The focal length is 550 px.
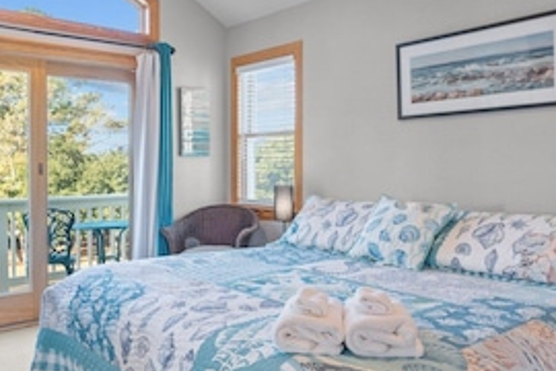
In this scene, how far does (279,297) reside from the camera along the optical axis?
224 centimetres

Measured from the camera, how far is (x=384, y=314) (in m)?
1.69

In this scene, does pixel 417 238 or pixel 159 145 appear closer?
pixel 417 238

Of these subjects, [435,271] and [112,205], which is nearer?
[435,271]

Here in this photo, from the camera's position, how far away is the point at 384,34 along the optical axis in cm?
401

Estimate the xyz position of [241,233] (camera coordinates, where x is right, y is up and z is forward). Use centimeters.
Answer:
(-30, -39, 443)

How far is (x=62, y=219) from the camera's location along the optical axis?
466 cm

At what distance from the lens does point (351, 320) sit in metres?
1.67

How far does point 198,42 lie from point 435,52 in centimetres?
235

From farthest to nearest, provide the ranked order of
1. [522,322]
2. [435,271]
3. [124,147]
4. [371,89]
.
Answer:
1. [124,147]
2. [371,89]
3. [435,271]
4. [522,322]

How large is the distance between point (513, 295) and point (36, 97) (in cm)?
363

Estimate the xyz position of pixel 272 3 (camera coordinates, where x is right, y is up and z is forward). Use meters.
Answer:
(-0.06, 1.57, 4.73)

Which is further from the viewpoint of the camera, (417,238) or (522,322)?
(417,238)

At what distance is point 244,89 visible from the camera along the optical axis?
5208mm

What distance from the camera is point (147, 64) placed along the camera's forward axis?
15.3 ft

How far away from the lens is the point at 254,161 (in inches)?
203

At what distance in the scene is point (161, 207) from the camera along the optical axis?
476 cm

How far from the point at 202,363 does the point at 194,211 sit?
3.23 metres

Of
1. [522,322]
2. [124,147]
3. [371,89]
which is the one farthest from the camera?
[124,147]

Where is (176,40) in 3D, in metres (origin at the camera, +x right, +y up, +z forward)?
(-0.95, 1.33, 4.97)

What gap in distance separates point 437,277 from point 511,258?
353 millimetres

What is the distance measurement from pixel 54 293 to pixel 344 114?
253 centimetres

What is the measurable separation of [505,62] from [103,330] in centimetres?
269
